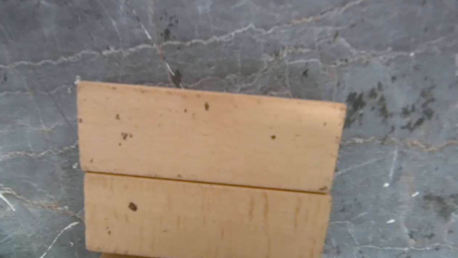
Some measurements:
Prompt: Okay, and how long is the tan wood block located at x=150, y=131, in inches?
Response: 2.9 in

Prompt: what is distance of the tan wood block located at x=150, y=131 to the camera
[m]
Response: 0.070 m

